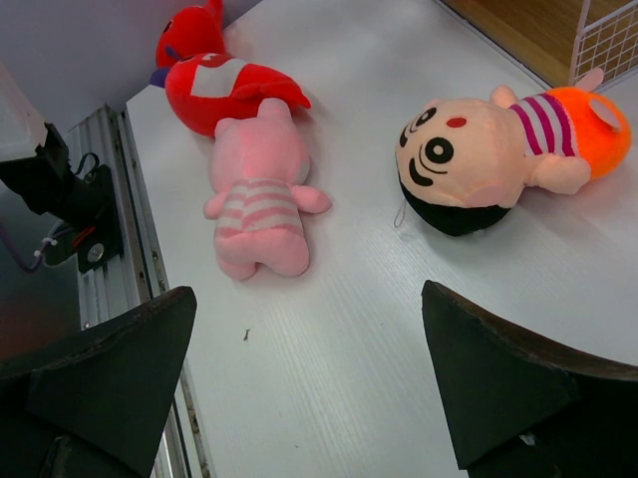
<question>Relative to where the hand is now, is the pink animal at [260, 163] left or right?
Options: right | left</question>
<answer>left</answer>
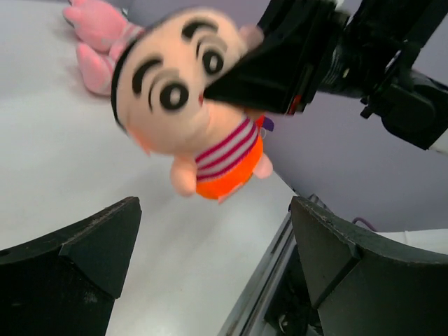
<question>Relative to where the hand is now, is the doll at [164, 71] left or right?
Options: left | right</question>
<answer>left</answer>
